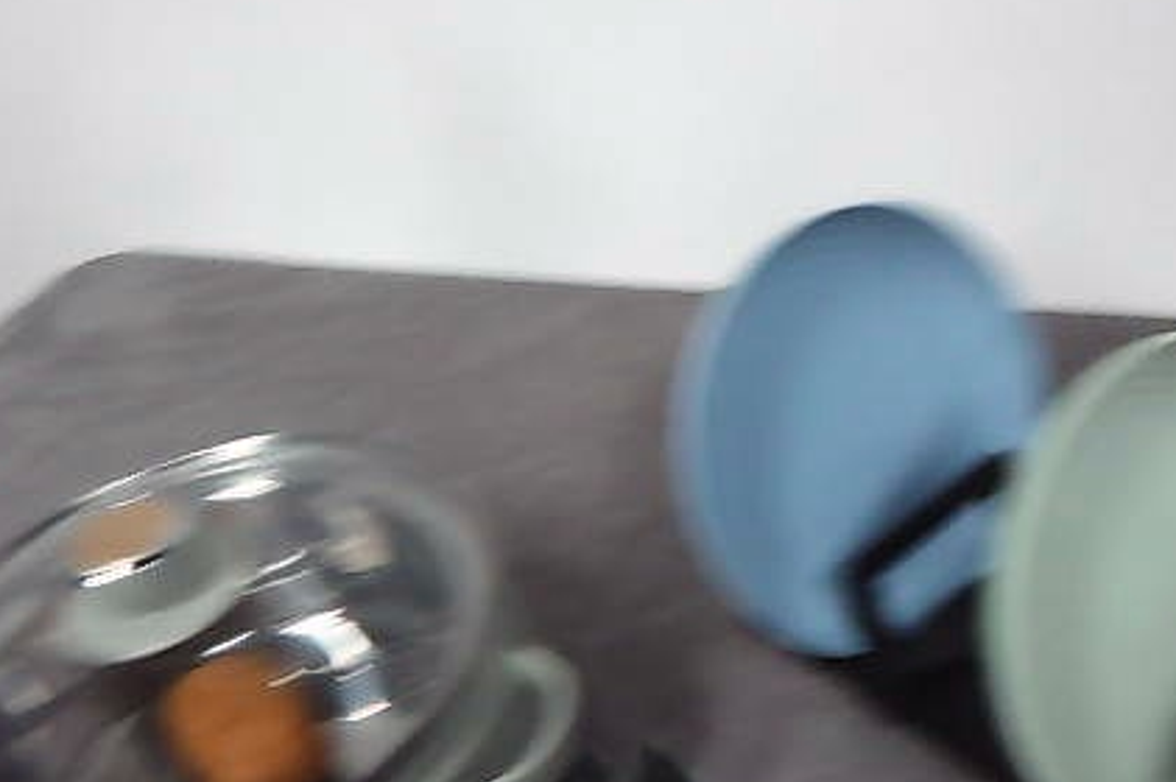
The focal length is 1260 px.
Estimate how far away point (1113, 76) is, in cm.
67.4
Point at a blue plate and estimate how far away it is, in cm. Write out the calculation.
Pixel: (867, 367)
Endpoints: (710, 576), (961, 244)
Apparent span = √((961 - 710)² + (576 - 244)²) = 416 px
Physical span ≈ 18.8 cm
Depth = focal length × physical span / apparent span = 1260 × 18.8 / 416 = 56.9 cm
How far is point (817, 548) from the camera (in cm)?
56.7
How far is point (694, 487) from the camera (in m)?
0.516
